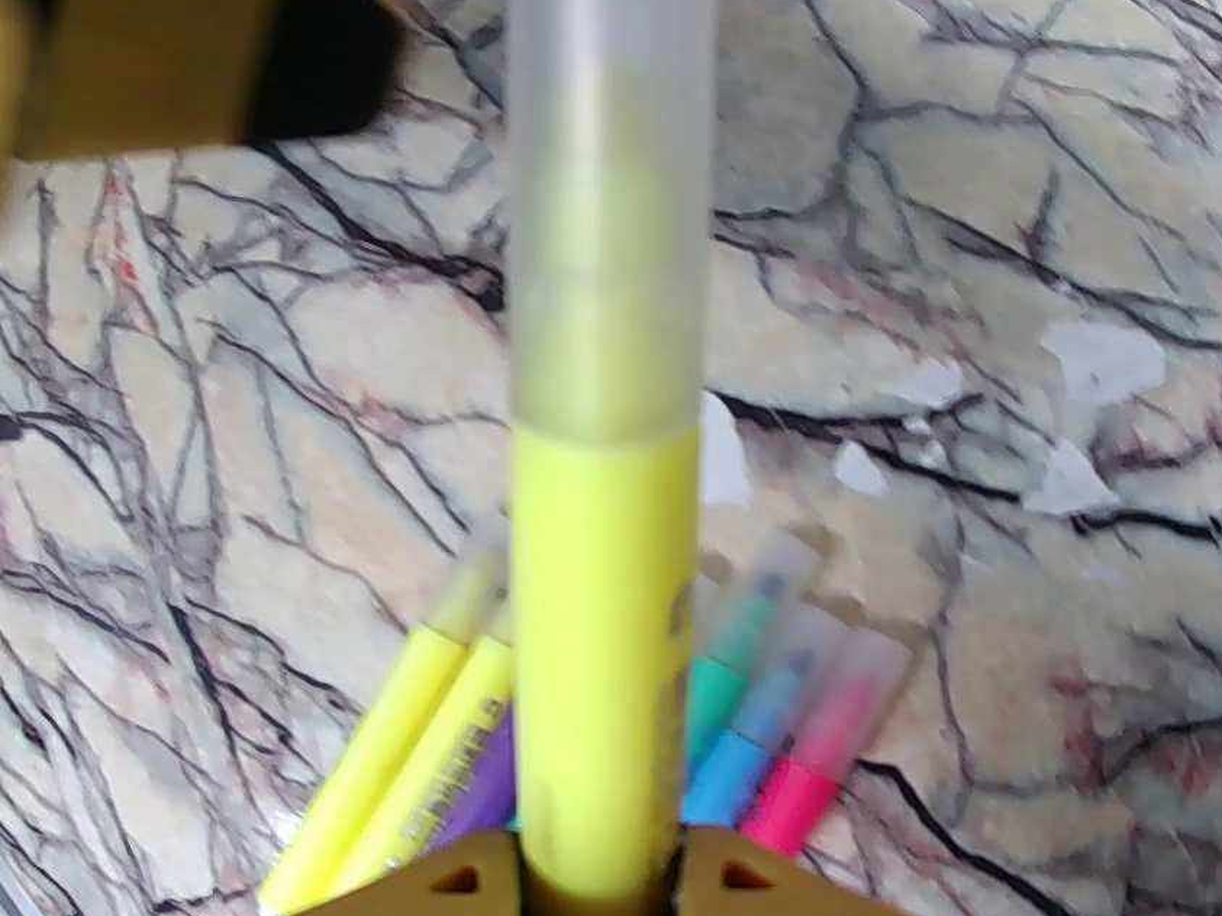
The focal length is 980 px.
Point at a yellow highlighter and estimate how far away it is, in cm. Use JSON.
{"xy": [609, 28], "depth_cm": 6.3}
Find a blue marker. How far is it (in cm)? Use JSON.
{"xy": [744, 754], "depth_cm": 20.5}
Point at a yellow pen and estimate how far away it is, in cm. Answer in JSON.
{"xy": [435, 774], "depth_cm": 22.0}
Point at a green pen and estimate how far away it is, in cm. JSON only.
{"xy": [770, 589], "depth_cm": 22.4}
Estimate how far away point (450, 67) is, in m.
0.34
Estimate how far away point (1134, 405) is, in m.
0.23
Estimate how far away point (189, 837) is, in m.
0.24
